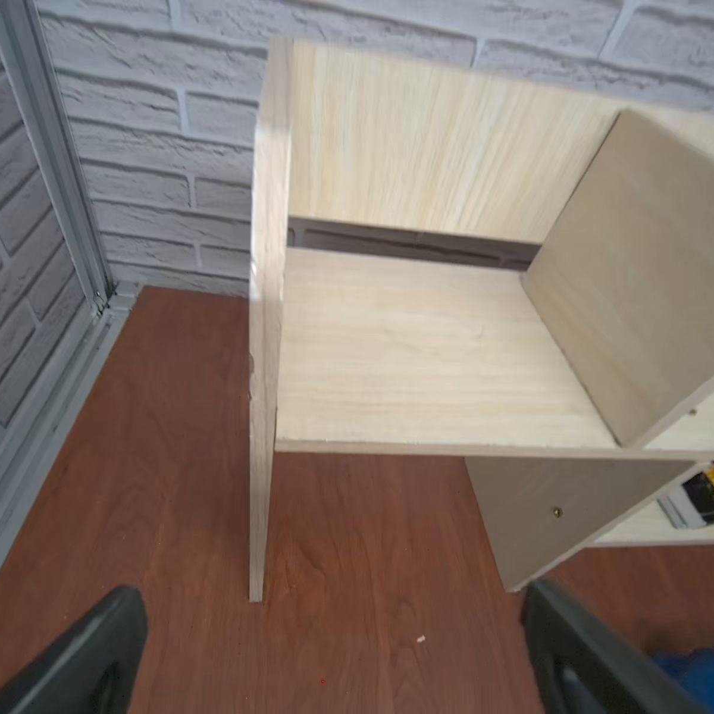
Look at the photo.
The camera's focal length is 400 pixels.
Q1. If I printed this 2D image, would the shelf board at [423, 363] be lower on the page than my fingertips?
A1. No.

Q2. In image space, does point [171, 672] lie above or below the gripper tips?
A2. Point [171, 672] appears below the gripper tips in the picture.

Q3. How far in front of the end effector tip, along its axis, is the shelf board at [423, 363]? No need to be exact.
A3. About 0.15 m.

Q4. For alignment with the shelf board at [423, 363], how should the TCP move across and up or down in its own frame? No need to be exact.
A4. The sideways and vertical offset from the gripper's axis to the shelf board at [423, 363] is 0.05 m right and 0.02 m down.

